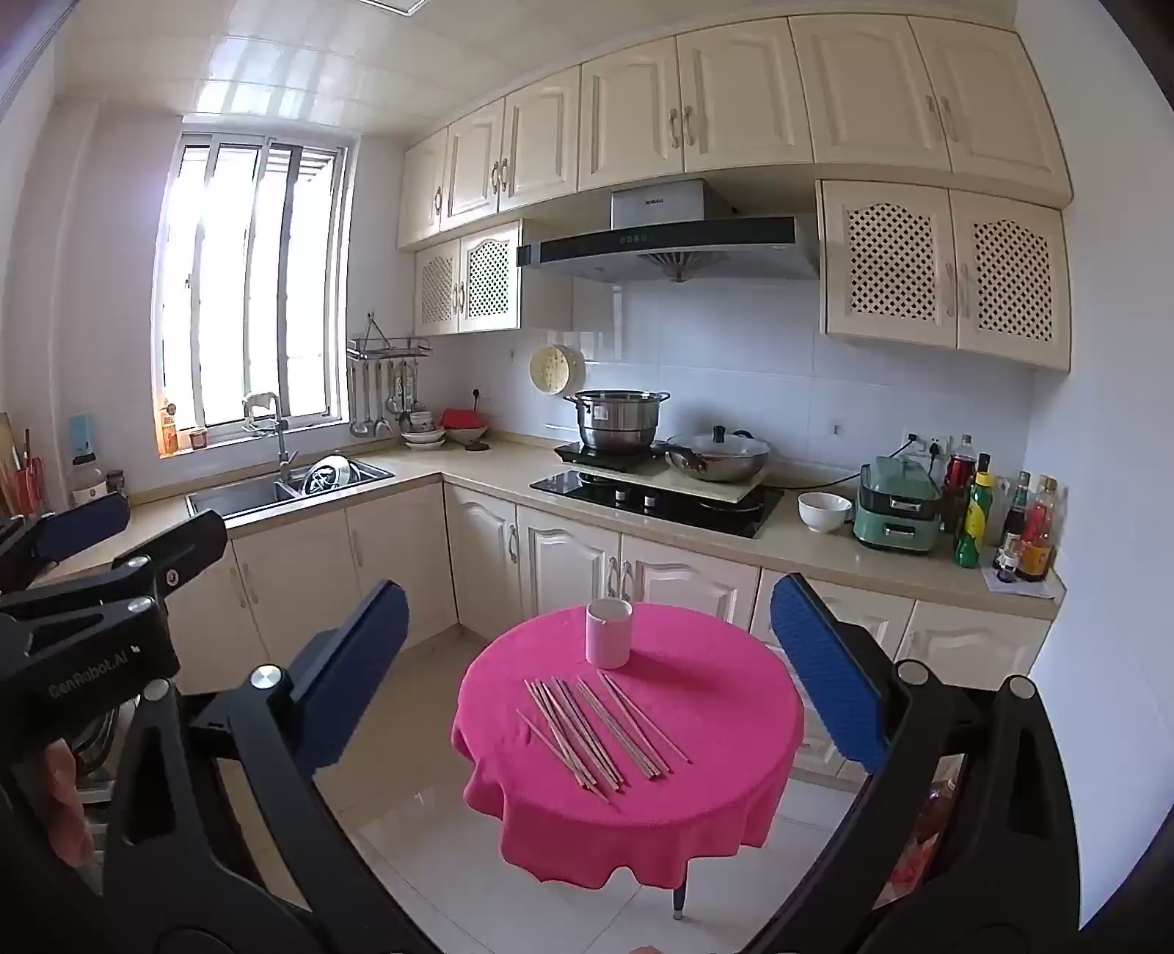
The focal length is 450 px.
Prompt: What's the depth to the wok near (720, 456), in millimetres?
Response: 1239 millimetres

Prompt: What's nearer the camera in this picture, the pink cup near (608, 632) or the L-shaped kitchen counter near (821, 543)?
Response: The pink cup

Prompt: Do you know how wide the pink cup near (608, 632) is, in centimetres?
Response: 8.0 centimetres

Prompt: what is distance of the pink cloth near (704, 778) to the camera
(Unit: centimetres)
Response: 49.2 centimetres

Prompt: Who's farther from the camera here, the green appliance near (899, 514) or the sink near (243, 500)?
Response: The sink

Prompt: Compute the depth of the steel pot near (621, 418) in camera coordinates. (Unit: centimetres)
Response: 145.0 centimetres

